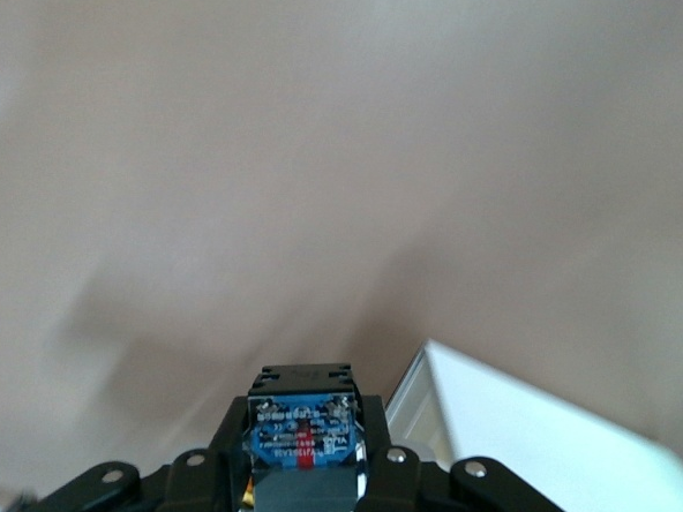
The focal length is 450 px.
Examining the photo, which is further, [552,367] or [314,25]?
[552,367]

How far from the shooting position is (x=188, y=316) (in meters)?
0.567

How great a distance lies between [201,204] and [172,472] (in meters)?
0.450

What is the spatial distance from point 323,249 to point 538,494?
44.4cm

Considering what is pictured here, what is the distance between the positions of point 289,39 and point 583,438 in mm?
532

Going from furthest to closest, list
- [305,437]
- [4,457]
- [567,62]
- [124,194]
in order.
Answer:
[4,457] > [124,194] > [567,62] > [305,437]

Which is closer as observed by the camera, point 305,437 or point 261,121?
point 305,437

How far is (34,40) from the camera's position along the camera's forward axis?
1.591ft

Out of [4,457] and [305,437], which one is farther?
[4,457]

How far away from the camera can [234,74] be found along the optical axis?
48.5cm

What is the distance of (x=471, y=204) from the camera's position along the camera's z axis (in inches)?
20.02

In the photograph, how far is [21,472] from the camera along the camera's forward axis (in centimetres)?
65.3

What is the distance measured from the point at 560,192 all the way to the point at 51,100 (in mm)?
585

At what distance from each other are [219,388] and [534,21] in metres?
0.567

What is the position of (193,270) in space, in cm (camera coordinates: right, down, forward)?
(-18.4, 1.8, 55.1)

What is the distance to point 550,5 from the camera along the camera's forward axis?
1.468 ft

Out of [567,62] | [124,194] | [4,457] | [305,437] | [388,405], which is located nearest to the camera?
[305,437]

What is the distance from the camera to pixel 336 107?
48.8cm

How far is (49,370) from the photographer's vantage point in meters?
0.602

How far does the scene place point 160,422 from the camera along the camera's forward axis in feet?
2.012

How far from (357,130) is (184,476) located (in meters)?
0.435

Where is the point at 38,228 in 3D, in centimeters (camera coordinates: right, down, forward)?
(-37.7, -3.4, 54.6)

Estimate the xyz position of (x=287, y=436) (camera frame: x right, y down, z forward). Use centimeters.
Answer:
(-1.7, 5.8, 14.4)
